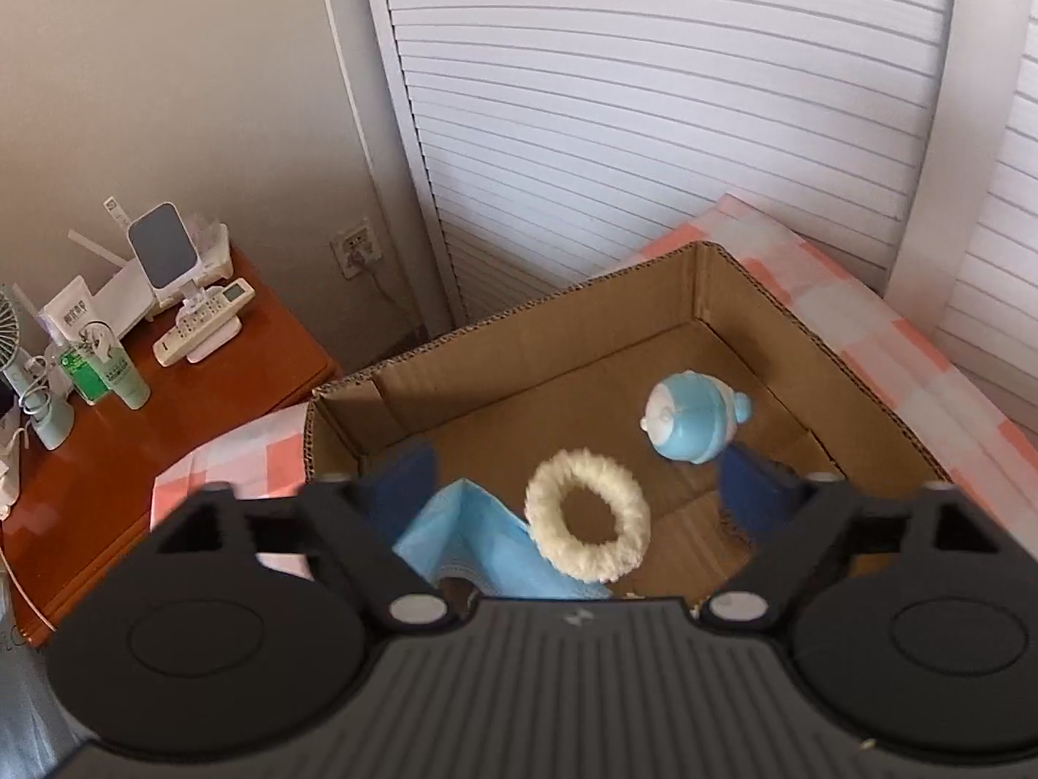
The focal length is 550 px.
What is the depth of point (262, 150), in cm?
70.4
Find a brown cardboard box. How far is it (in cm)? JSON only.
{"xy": [562, 371], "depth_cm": 34.1}
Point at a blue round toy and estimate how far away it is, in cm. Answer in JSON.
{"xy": [695, 414], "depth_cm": 25.9}
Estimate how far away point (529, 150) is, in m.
0.662
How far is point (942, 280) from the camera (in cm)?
34.5
